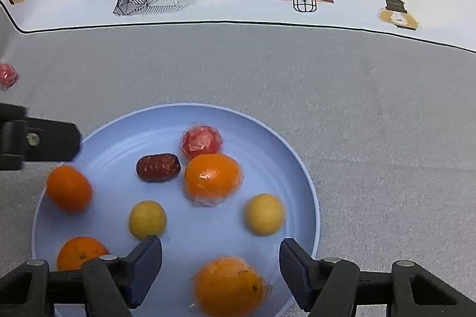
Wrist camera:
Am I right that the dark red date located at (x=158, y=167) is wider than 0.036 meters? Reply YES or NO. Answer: NO
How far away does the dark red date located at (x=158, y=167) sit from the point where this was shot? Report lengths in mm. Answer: 242 millimeters
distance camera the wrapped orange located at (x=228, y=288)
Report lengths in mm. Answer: 169 millimeters
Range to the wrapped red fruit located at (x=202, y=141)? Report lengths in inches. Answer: 9.4 inches
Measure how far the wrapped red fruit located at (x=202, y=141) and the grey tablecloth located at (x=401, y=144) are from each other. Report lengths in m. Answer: 0.173 meters
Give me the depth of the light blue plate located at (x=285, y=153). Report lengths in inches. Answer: 9.4 inches
